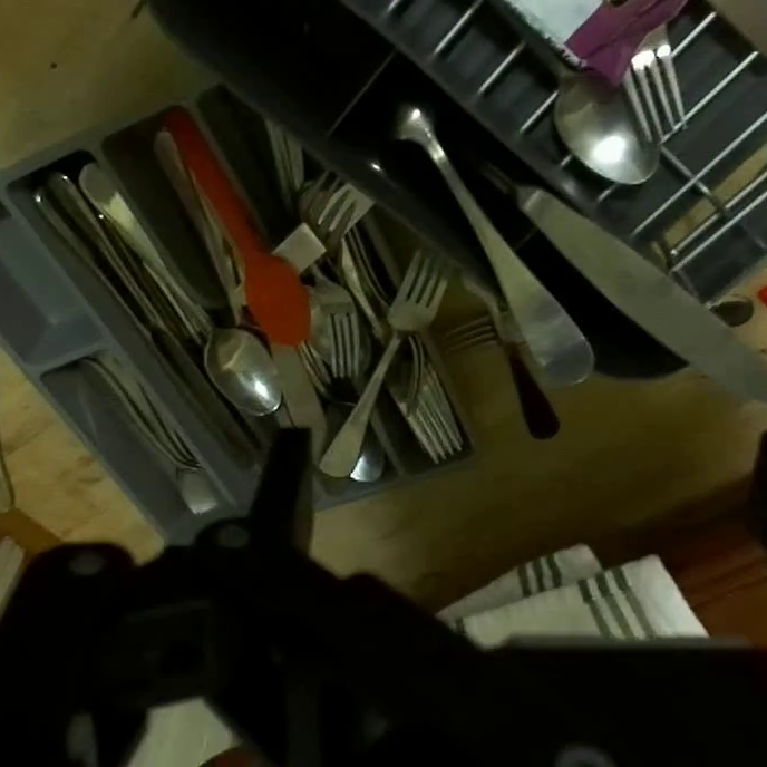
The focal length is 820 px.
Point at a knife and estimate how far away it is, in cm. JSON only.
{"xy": [629, 280], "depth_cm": 33.5}
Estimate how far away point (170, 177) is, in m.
0.488
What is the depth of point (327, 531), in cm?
68.7
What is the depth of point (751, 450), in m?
0.621
